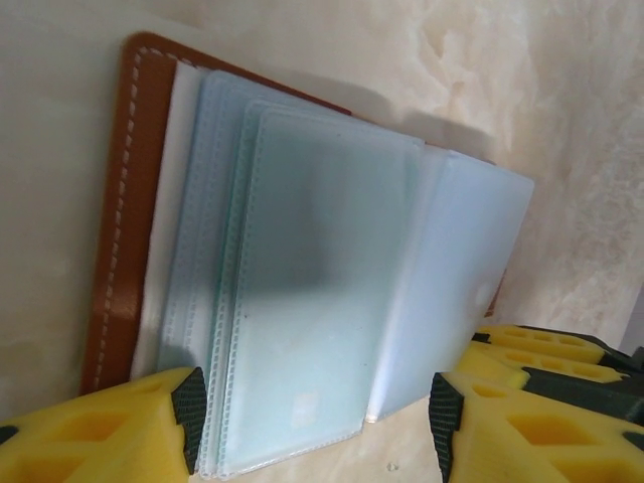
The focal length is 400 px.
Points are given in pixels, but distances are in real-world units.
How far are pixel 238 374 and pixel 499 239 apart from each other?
113 mm

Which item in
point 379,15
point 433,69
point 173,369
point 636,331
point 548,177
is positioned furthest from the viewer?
point 636,331

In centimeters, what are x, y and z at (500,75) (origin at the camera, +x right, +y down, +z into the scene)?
(7.6, -6.9, 16.0)

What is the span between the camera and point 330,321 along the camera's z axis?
11.3 cm

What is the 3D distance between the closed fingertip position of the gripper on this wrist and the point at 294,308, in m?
0.02

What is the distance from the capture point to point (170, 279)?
8.5cm

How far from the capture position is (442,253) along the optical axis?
0.442 feet

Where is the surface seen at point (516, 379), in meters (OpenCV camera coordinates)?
(0.075, 0.050, 0.146)

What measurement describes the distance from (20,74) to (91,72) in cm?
1.1

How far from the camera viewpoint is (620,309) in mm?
450

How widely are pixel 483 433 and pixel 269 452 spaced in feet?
0.22

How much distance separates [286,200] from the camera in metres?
0.09

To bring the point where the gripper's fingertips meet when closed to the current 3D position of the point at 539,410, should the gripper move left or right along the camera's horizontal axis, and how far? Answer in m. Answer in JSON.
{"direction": "right", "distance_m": 0.040}

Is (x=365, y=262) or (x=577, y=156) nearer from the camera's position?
(x=365, y=262)

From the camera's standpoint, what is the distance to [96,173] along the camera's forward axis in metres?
0.08

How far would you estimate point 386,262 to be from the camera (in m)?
0.12

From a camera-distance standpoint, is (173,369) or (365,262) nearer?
(173,369)

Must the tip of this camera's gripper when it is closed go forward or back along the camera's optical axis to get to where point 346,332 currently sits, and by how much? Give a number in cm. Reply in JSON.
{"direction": "forward", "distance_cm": 2.5}

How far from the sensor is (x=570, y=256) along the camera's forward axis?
27.9 cm

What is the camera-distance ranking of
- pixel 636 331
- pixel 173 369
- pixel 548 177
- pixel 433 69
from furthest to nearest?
pixel 636 331
pixel 548 177
pixel 433 69
pixel 173 369

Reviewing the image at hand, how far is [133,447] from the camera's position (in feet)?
0.20

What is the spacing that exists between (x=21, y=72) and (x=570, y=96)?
0.24m

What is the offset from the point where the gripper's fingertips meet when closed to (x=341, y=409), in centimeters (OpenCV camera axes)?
(0.8, 1.8, 3.2)

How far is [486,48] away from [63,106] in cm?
14.4

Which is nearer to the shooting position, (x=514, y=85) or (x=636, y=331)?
(x=514, y=85)

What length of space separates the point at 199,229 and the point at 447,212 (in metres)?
0.08

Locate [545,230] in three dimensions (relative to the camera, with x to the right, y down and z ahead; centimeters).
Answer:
(13.9, -0.8, 23.6)
